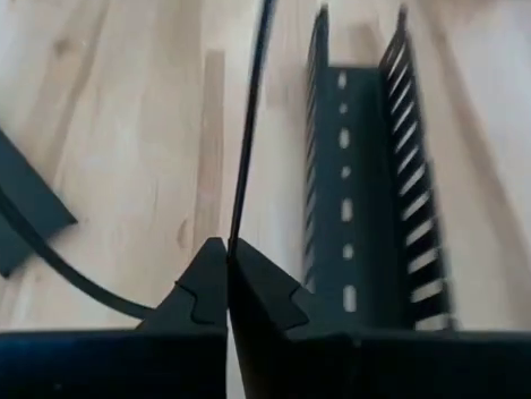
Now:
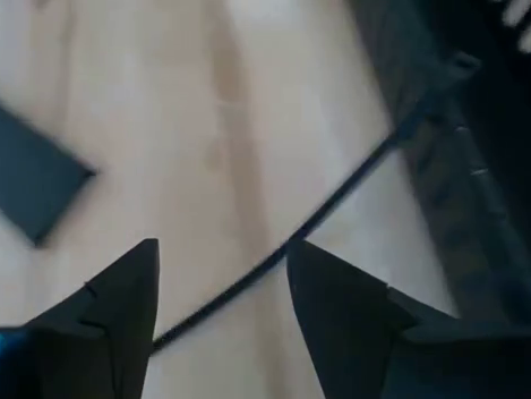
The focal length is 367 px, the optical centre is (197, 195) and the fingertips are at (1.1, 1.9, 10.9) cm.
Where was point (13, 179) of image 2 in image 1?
out of view
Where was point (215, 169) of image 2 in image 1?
[181, 244]
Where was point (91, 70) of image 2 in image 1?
[92, 126]
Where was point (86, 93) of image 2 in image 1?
[83, 145]
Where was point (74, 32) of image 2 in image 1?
[85, 87]
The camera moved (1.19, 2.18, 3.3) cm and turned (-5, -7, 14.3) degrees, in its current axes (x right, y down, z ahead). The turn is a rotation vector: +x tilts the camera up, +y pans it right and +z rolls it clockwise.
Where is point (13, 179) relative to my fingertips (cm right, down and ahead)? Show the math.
Match in image 1: out of view, so can't triangulate
Estimated depth: about 21.3 cm
Right of the camera = (x - centre x) * depth / focal length = (13 - 197) * 21.3 / 367 = -10.7 cm
Down from the camera = (y - centre y) * depth / focal length = (179 - 195) * 21.3 / 367 = -0.9 cm
From the fingertips = (right, down, depth) - fingertips = (-10.7, -0.9, 21.3) - (1.1, 1.9, 10.9) = (-11.8, -2.8, 10.4) cm
If I closed now, would that point be between the fingertips? no
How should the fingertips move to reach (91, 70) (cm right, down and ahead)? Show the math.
Match in image 1: (92, 126)
Lens distortion: small
Corrected for the turn = (92, 126) rotated by (5, 7, -14.3) degrees = (120, 118)
Shift in y = 118 - 70 = 48 px
Pixels from centre = 118 - 195 = -77 px
Depth = (focal length * move down - pixels from centre * move ahead) / shift = (367 * 2.18 - (-77) * 3.3) / 48 = (800.06 - (-254.1)) / 48 = 1054.16 / 48 = 22.0 cm
Right of the camera = (x - centre x) * depth / focal length = (91 - 197) * 22.0 / 367 = -6.4 cm
Down from the camera = (y - centre y) * depth / focal length = (70 - 195) * 22.0 / 367 = -7.5 cm
From the fingertips = (right, down, depth) - fingertips = (-6.4, -7.5, 22.0) - (1.1, 1.9, 10.9) = (-7.5, -9.4, 11.1) cm
If I closed now, would that point be between the fingertips? no
